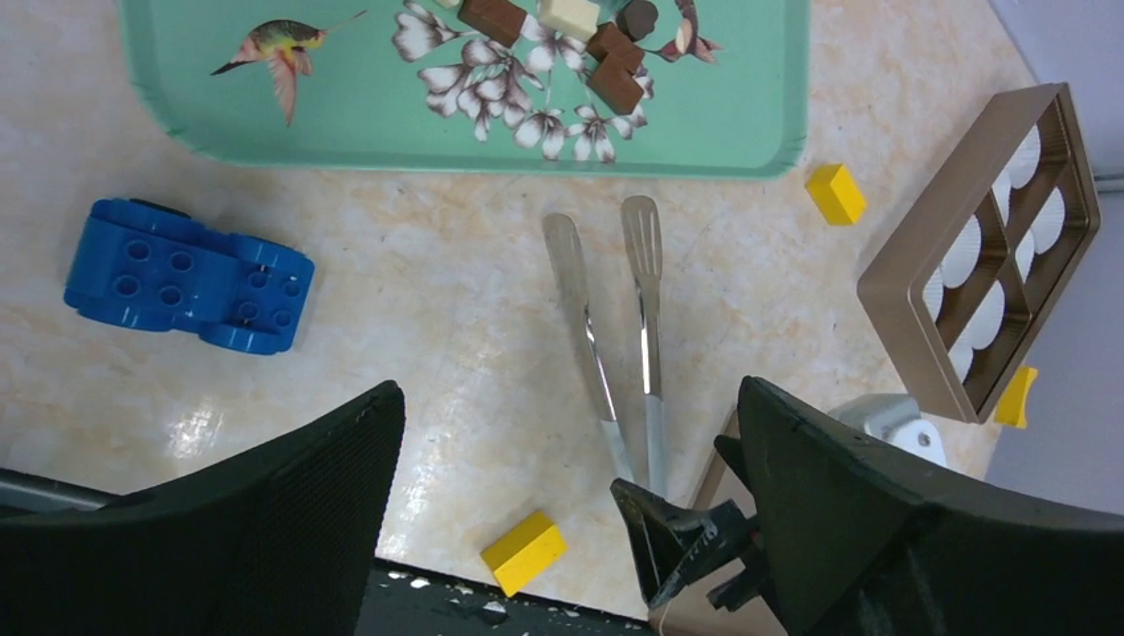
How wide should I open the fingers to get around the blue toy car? 5.1 cm
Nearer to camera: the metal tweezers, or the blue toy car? the blue toy car
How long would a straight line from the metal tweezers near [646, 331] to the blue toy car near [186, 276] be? 29.1 cm
